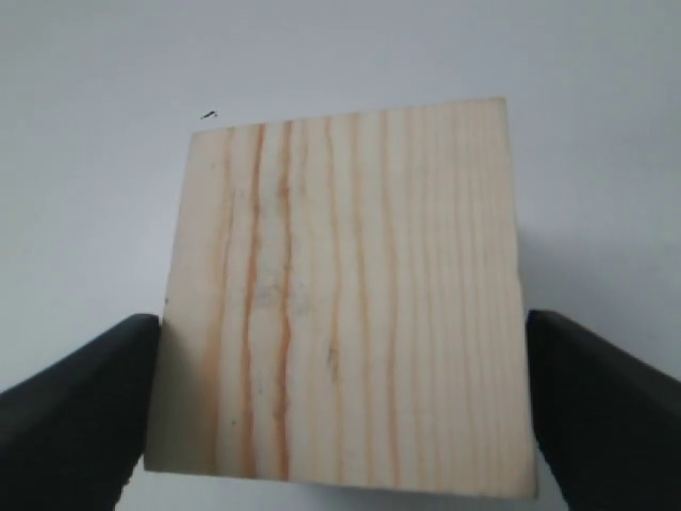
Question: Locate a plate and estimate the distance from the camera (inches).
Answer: There isn't a plate in this view.

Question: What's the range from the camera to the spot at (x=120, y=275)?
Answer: Looking through the camera, the spot at (x=120, y=275) is about 8.7 inches away.

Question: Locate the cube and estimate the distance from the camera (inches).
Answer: (x=351, y=309), 3.7 inches

